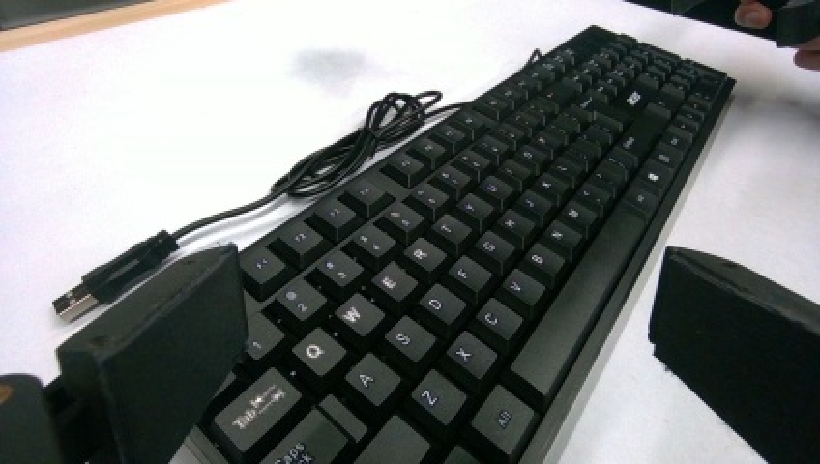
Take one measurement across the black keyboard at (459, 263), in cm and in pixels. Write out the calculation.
True span ≈ 12.8 cm
Edges: (325, 195), (604, 338)
Apparent span = √((604 - 325)² + (338 - 195)²) = 314 px
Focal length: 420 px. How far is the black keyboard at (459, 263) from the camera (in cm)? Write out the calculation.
Distance = focal length · true span / apparent span = 420 · 12.8 / 314 = 17.1 cm
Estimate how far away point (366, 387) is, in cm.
13.1
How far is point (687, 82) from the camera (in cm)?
31.9
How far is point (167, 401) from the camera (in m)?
0.066
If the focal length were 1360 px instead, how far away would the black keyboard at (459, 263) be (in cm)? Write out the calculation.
Distance = focal length · true span / apparent span = 1360 · 12.8 / 314 = 55.4 cm
